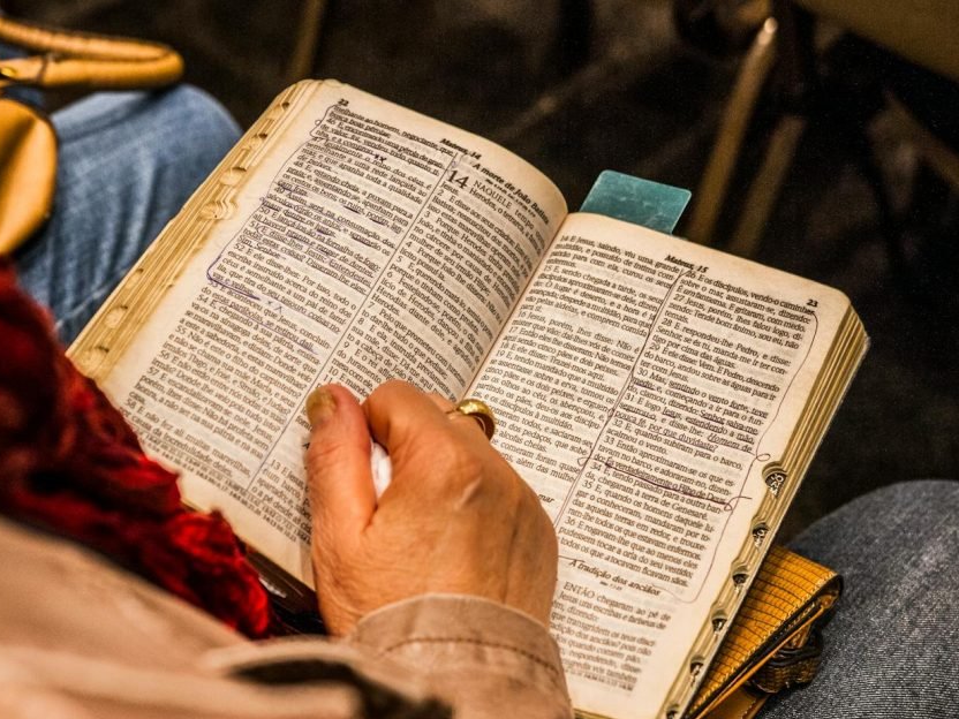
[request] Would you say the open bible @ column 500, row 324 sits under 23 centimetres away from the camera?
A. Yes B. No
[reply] B. No
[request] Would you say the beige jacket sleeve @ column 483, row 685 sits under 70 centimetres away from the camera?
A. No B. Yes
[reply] B. Yes
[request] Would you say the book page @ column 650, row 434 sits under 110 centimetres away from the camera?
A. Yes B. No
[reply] A. Yes
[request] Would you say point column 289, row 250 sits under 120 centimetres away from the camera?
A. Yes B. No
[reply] A. Yes
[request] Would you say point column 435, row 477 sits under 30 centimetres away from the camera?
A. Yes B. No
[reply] B. No
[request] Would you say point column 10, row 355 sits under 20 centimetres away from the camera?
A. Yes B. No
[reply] B. No
